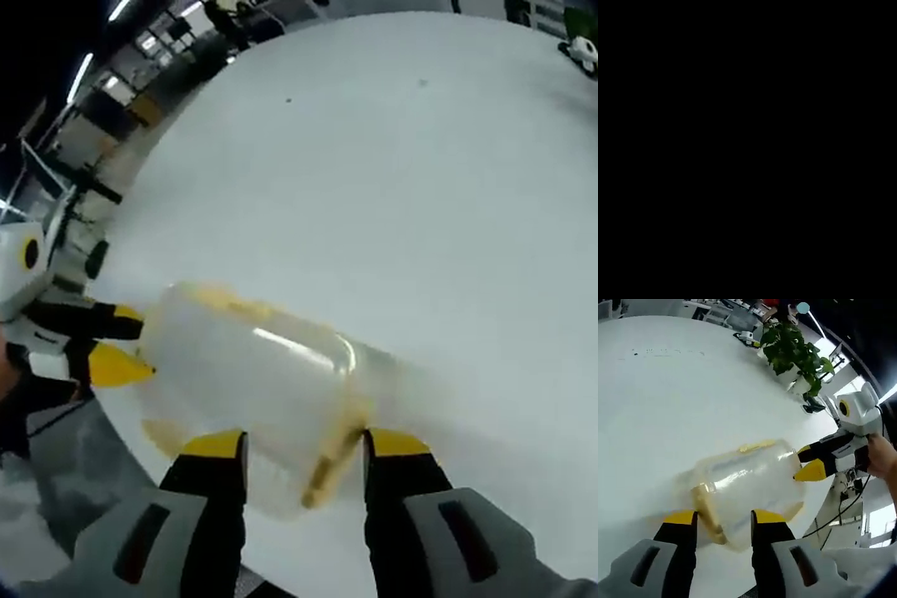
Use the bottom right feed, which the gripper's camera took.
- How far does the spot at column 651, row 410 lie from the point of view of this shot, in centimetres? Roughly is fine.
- 17 cm
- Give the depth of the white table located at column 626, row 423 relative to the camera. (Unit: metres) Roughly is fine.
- 0.14 m
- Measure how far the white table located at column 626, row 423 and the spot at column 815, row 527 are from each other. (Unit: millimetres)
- 2227 mm
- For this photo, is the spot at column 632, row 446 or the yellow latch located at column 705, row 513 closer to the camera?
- the yellow latch located at column 705, row 513
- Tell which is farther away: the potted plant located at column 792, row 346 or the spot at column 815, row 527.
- the spot at column 815, row 527
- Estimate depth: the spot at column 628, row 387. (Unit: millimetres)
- 150 mm
